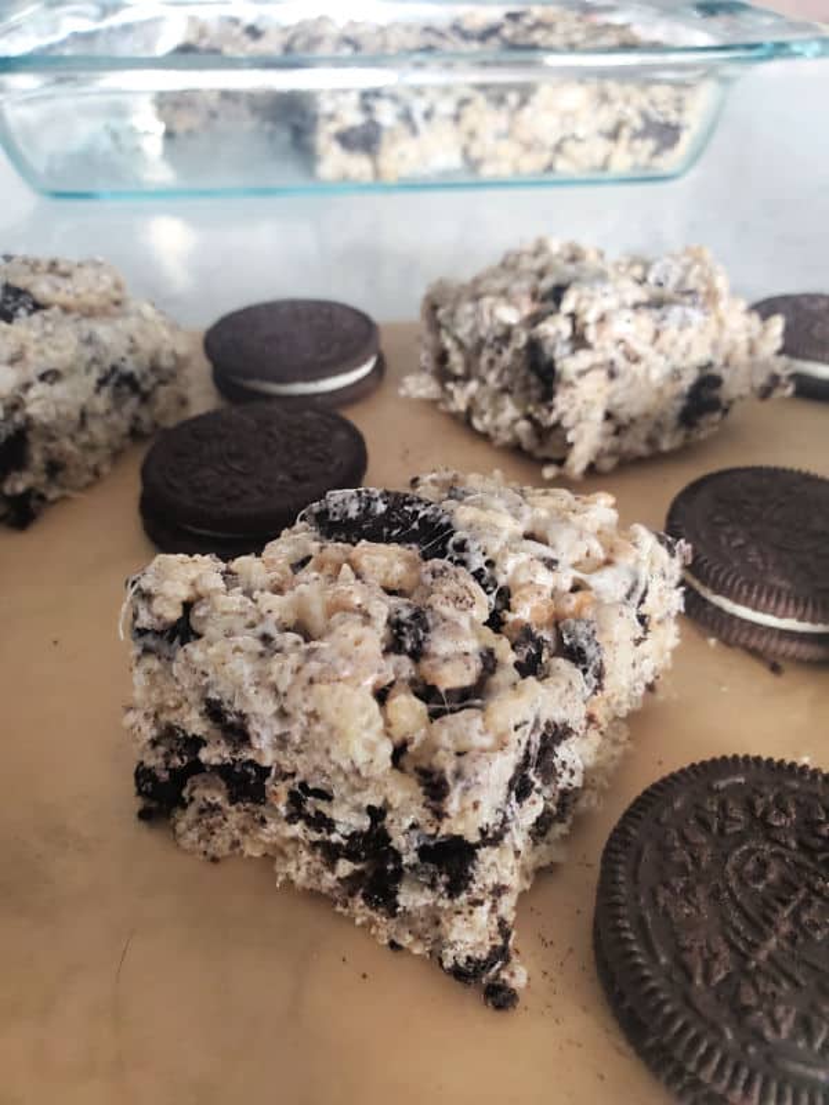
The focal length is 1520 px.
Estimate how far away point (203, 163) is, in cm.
35.9
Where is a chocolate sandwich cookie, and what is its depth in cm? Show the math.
Position in the image: (243, 475)
Edge pixels: (141, 511), (359, 437)
Size in the image = sqrt((359 - 141)^2 + (511 - 437)^2) = 230 px
True size: about 4.3 cm
Distance = focal length * true size / size in the image = 1520 * 4.3 / 230 = 28.4 cm
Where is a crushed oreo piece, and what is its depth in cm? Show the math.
Position in the image: (397, 526)
Edge pixels: (314, 503), (496, 580)
Size in the image = sqrt((496 - 314)^2 + (580 - 503)^2) = 198 px
True size: about 3.0 cm
Distance = focal length * true size / size in the image = 1520 * 3.0 / 198 = 23.0 cm
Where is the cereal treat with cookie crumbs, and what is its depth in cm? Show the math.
Position in the image: (405, 700)
Edge pixels: (136, 783), (679, 609)
Size in the image = sqrt((679 - 136)^2 + (783 - 609)^2) = 570 px
True size: about 7.7 cm
Distance = focal length * true size / size in the image = 1520 * 7.7 / 570 = 20.5 cm
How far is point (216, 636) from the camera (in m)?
0.205
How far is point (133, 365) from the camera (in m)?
0.312
